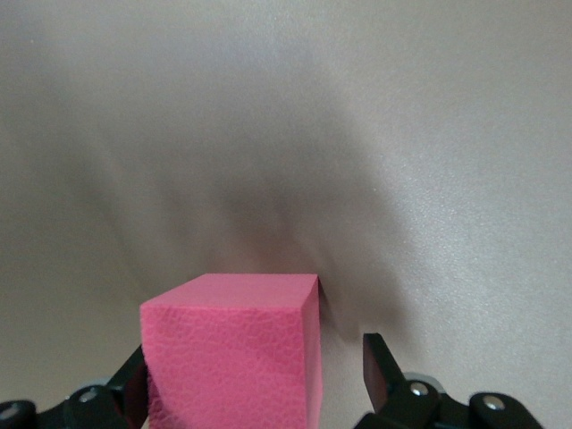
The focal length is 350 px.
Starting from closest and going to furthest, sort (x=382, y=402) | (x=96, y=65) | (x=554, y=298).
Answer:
(x=382, y=402), (x=554, y=298), (x=96, y=65)

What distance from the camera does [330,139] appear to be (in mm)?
163

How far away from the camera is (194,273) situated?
179 mm

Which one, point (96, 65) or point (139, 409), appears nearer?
point (139, 409)

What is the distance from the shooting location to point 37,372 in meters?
0.200

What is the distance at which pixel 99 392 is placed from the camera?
0.105 meters

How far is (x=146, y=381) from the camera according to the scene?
12.5cm

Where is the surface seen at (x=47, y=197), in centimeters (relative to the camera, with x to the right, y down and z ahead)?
(-13.7, -1.1, 19.5)

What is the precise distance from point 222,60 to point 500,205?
0.147 metres

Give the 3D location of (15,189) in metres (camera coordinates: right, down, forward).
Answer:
(-0.159, -0.015, 0.199)

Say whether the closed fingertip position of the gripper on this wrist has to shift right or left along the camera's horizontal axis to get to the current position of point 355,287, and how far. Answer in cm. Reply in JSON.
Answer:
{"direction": "right", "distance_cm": 4.2}

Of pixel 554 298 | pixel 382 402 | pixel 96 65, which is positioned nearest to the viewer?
pixel 382 402

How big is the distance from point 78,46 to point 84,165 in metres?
0.066

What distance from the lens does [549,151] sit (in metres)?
0.146

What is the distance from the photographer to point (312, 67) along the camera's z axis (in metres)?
0.164

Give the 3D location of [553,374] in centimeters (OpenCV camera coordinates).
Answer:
(11.4, 6.8, 14.7)

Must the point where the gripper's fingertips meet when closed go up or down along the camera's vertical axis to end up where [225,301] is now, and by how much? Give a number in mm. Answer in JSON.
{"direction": "up", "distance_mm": 29}

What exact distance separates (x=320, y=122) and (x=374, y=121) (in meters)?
0.025

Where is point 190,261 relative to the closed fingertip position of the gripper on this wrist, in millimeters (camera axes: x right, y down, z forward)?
(-40, -36, 15)

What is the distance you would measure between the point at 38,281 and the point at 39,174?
0.203 ft

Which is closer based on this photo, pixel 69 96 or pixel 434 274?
pixel 434 274

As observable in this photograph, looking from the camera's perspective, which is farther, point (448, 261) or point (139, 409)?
point (448, 261)

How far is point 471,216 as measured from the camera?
15.2 centimetres

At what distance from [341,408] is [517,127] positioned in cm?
15.1

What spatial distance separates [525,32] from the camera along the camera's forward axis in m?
0.146

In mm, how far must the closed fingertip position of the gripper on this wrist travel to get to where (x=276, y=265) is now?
36

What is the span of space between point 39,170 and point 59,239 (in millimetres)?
42
